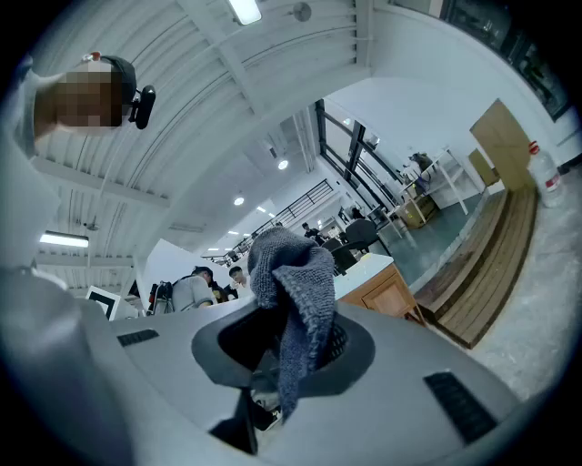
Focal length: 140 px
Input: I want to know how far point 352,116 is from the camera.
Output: 8.1 ft.
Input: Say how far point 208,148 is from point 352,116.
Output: 10.1 ft.
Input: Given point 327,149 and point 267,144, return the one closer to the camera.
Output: Point 267,144.
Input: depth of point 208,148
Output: 4.8 ft.
